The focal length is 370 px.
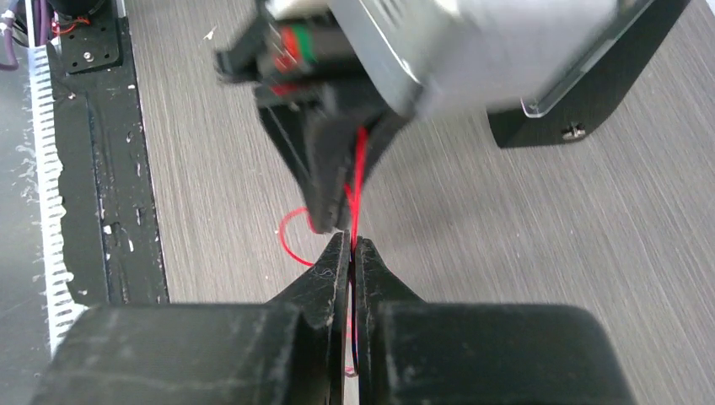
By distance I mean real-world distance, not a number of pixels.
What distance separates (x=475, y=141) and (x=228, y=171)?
28.5 centimetres

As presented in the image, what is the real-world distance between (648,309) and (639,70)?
0.783 ft

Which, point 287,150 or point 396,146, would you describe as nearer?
point 287,150

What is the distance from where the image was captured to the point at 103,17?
46.0 centimetres

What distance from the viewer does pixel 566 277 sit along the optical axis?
1.244 feet

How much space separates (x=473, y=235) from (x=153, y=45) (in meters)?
0.46

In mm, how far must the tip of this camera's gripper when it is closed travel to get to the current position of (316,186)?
41

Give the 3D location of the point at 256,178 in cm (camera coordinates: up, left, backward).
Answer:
(2.9, 11.7, -41.5)

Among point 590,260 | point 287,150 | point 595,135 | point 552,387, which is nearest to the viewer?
point 552,387

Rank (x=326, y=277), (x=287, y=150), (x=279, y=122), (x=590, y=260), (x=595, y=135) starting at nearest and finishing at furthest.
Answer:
(x=326, y=277) < (x=279, y=122) < (x=287, y=150) < (x=590, y=260) < (x=595, y=135)

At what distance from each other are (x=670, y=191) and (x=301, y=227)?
40.6 centimetres

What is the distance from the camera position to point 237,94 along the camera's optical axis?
0.44 meters

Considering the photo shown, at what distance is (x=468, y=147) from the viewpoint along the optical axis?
1.359 ft

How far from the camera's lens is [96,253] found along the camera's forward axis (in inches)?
15.67

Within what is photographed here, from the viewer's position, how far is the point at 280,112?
17.6 cm

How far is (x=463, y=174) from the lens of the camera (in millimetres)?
407

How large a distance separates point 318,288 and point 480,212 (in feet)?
1.11

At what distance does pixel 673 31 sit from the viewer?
437mm

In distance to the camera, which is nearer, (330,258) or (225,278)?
(330,258)

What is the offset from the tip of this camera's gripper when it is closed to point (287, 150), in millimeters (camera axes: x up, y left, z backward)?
(46, 36, -52)

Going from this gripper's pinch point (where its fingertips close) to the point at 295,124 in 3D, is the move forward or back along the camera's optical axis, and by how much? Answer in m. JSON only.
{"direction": "forward", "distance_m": 0.029}

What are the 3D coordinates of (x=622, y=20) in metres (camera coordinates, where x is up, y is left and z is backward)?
(0.128, -0.184, -0.252)

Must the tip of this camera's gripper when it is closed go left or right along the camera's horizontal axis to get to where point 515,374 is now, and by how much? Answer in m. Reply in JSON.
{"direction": "right", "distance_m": 0.016}

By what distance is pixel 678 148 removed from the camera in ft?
1.33

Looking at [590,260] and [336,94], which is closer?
[336,94]

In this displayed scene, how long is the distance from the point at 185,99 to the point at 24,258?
0.25 meters

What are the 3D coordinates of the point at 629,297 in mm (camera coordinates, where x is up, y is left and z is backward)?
(-97, -278, -372)
